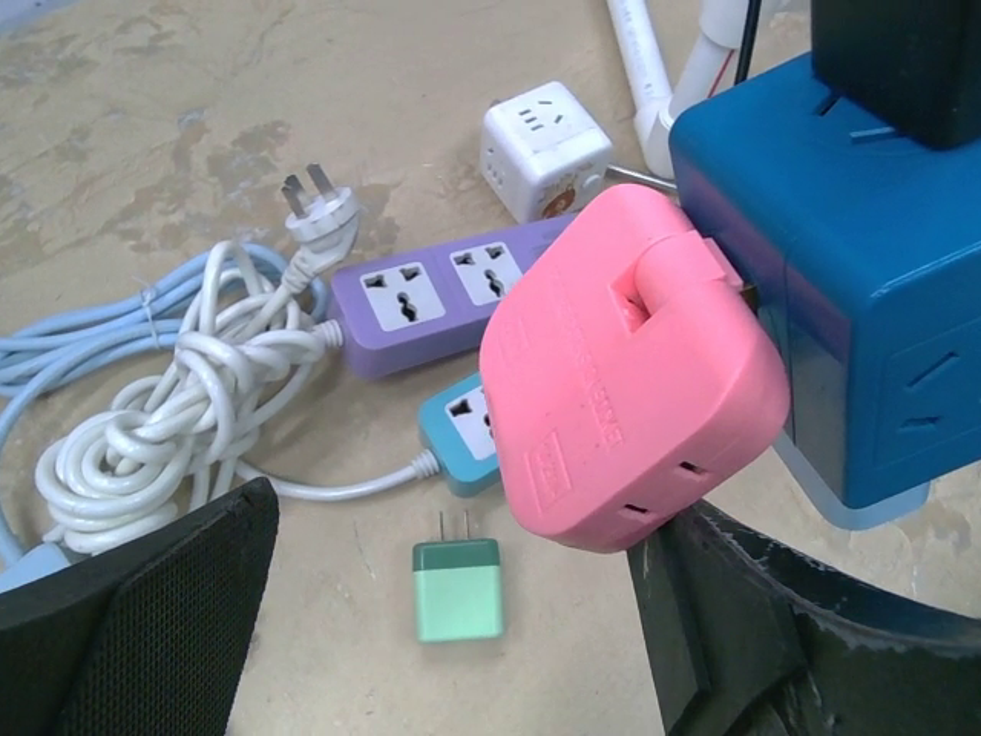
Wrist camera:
lateral move to align with the pink plug - 3.1 centimetres to the right
camera range to the pink plug - 11.1 centimetres
